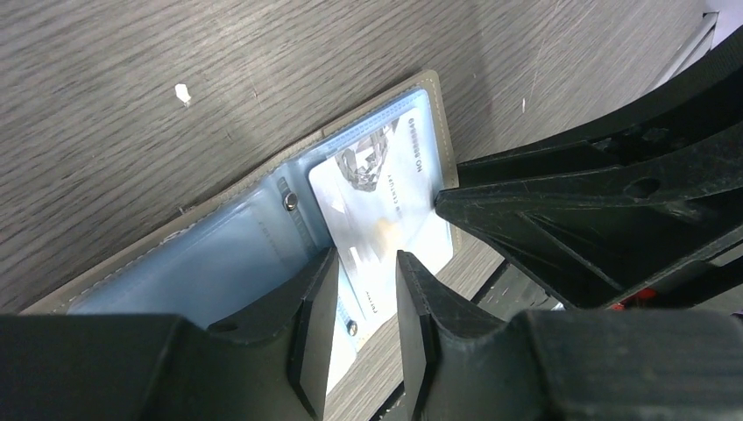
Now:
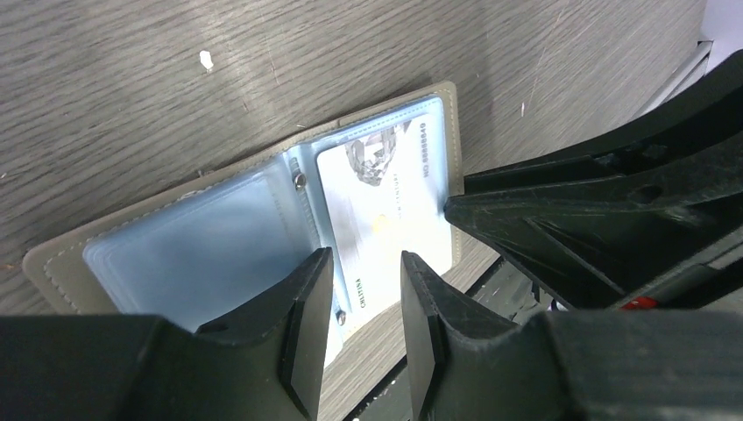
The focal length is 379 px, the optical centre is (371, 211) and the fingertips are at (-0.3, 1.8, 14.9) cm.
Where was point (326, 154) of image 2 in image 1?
[316, 169]
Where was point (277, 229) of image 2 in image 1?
[268, 257]
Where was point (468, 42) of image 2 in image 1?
[462, 42]
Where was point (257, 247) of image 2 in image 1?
[248, 281]
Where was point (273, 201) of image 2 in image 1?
[261, 229]
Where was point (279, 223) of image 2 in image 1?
[270, 250]
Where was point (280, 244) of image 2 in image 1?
[274, 271]
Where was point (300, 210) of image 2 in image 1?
[294, 231]
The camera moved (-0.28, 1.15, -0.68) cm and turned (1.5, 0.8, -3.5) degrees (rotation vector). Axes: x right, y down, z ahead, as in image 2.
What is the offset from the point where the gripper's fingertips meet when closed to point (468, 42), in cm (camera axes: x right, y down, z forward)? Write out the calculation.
Same point in image 1: (462, 42)
Lens distortion: small
Without the rotation = (462, 42) rotated by (-1.5, -0.8, 3.5) degrees = (465, 60)
Disparity in y = 60 - 42 = 18 px
Pixels from centre = 60 - 211 = -151 px
Depth = (focal length * move down - pixels from centre * move ahead) / disparity = (379 * 1.15 - (-151) * (-0.68)) / 18 = (435.85 - 102.68) / 18 = 333.17 / 18 = 18.5 cm
Right of the camera = (x - centre x) * depth / focal length = (468 - 371) * 18.5 / 379 = 4.7 cm
Down from the camera = (y - centre y) * depth / focal length = (42 - 211) * 18.5 / 379 = -8.2 cm
From the fingertips = (right, down, depth) - fingertips = (4.7, -8.2, 18.5) - (-0.3, 1.8, 14.9) = (5.0, -10.0, 3.6) cm
Would the fingertips close on that exact spot? no
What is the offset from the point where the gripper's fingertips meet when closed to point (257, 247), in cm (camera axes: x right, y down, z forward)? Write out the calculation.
Same point in image 1: (248, 281)
Lens distortion: small
Without the rotation = (248, 281) rotated by (-1.5, -0.8, 3.5) degrees = (237, 284)
Disparity in y = 284 - 247 = 37 px
Pixels from centre = 284 - 211 = 73 px
Depth = (focal length * move down - pixels from centre * move ahead) / disparity = (379 * 1.15 - 73 * (-0.68)) / 37 = (435.85 - (-49.64)) / 37 = 485.49 / 37 = 13.1 cm
Right of the camera = (x - centre x) * depth / focal length = (257 - 371) * 13.1 / 379 = -3.9 cm
Down from the camera = (y - centre y) * depth / focal length = (247 - 211) * 13.1 / 379 = 1.2 cm
From the fingertips = (right, down, depth) - fingertips = (-3.9, 1.2, 13.1) - (-0.3, 1.8, 14.9) = (-3.6, -0.6, -1.8) cm
Would the fingertips close on that exact spot? maybe
